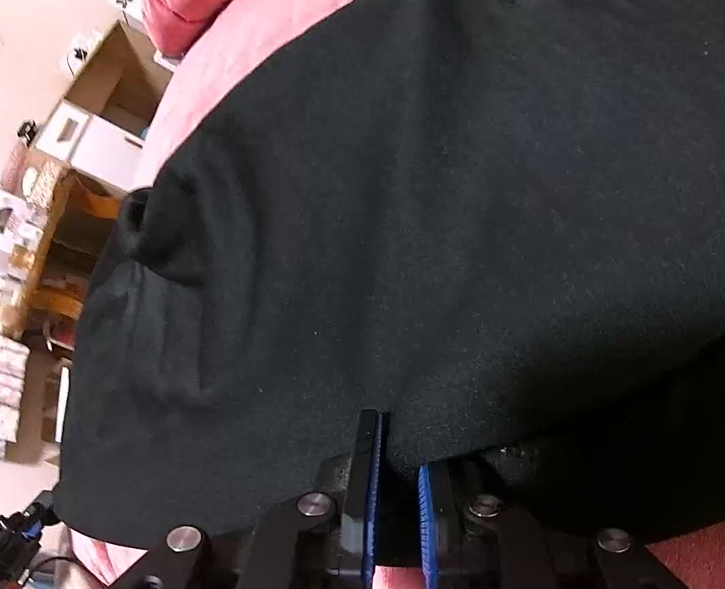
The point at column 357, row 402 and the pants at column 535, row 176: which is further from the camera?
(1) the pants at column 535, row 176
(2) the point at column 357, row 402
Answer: 2
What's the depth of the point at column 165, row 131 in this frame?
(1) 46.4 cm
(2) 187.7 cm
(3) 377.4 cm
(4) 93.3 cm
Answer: 1
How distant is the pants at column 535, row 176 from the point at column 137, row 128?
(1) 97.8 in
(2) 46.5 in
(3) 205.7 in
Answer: 1
